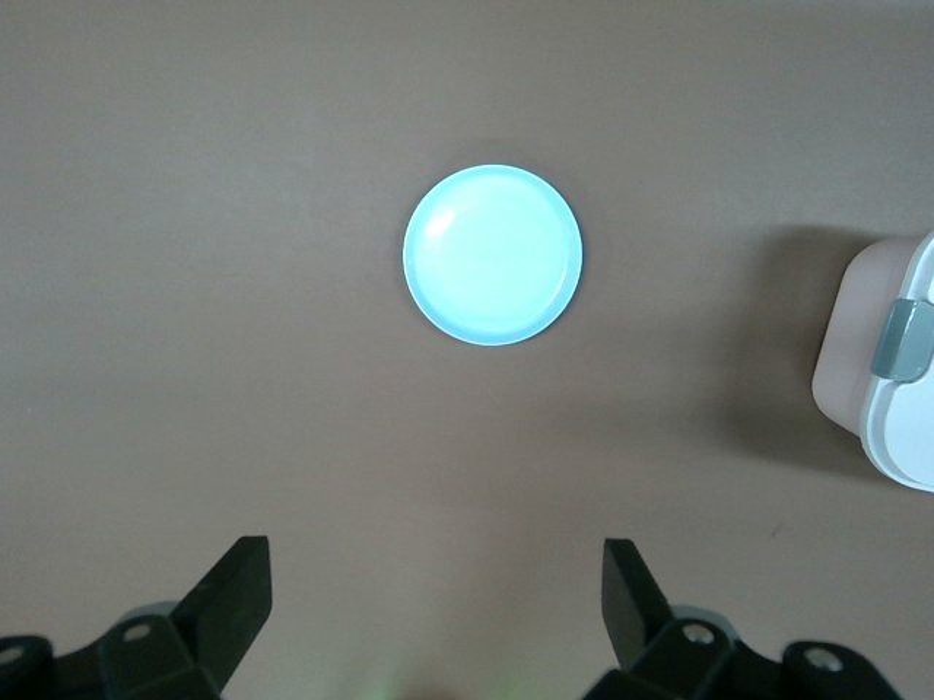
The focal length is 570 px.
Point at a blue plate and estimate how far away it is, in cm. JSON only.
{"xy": [491, 251], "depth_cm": 59.5}
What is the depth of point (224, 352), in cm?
63.6
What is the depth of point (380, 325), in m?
0.623
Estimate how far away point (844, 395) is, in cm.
52.9
